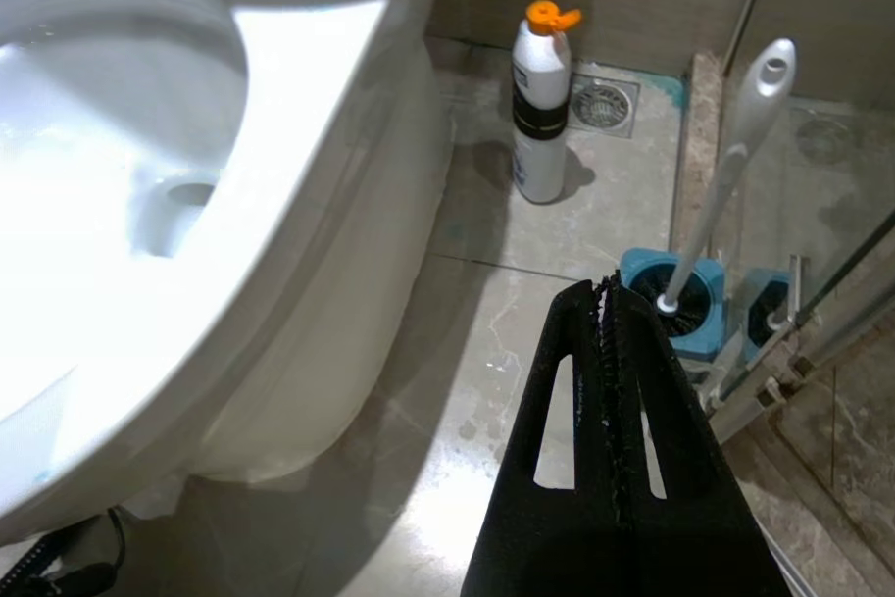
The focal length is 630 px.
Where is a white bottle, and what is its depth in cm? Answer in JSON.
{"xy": [539, 52], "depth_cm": 62.8}
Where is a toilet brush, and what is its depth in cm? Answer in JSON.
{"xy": [678, 287], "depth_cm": 56.1}
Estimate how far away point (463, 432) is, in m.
0.722
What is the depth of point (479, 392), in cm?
74.2
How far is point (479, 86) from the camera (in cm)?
91.6
